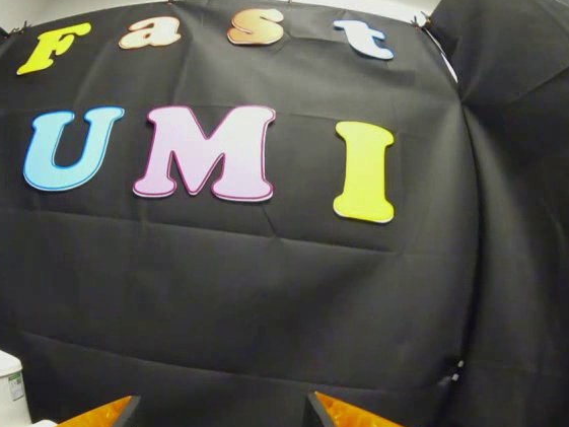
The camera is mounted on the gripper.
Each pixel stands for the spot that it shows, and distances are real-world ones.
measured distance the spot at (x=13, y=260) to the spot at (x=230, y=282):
66 centimeters.
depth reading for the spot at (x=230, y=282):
74 centimeters.
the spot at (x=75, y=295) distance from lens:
71 centimeters.
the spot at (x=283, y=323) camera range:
73 centimeters.
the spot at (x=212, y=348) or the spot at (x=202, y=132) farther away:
The spot at (x=202, y=132).
